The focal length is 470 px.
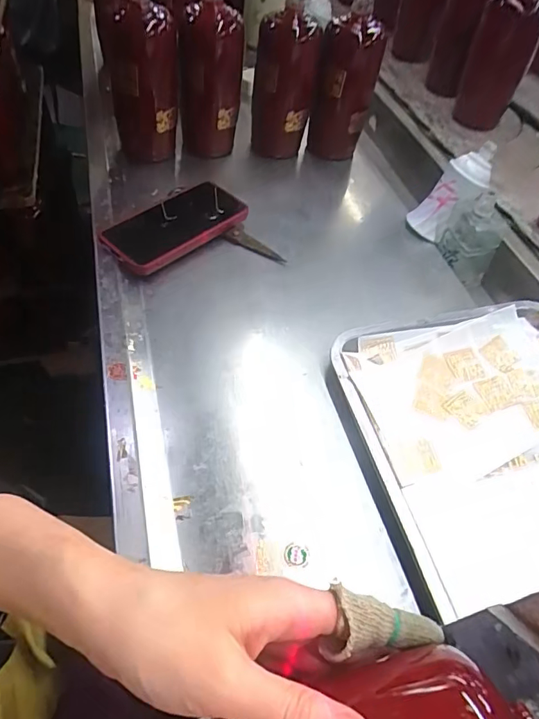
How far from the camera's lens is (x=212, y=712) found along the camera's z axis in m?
0.171

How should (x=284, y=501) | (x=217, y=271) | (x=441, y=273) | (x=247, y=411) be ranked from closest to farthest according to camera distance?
(x=284, y=501), (x=247, y=411), (x=217, y=271), (x=441, y=273)

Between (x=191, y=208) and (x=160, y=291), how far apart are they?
1.011 feet

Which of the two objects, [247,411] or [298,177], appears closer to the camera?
[247,411]

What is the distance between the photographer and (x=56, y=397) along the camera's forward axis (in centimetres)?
121.0

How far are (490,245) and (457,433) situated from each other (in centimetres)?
26.9

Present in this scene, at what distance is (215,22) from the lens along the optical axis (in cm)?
60.5

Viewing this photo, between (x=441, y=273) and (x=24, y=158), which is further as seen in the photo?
(x=24, y=158)

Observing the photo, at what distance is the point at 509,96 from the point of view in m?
0.770

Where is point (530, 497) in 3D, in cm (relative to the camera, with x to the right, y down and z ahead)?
(21.7, 11.5, 39.2)

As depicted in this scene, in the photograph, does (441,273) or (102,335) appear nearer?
(102,335)

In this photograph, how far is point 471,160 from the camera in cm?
59.0

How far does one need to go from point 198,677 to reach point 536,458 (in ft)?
1.179

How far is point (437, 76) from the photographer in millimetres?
874

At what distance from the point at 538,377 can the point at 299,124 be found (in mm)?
483

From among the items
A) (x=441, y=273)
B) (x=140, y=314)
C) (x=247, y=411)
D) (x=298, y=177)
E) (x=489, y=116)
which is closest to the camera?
(x=247, y=411)

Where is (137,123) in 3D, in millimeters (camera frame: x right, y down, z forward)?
(-172, -305, 616)

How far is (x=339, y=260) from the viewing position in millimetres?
633

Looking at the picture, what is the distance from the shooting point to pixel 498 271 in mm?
601

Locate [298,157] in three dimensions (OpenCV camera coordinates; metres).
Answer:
(0.045, -0.319, 0.758)

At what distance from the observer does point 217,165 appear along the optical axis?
0.688 meters

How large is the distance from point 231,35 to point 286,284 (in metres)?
0.363

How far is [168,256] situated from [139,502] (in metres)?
0.278
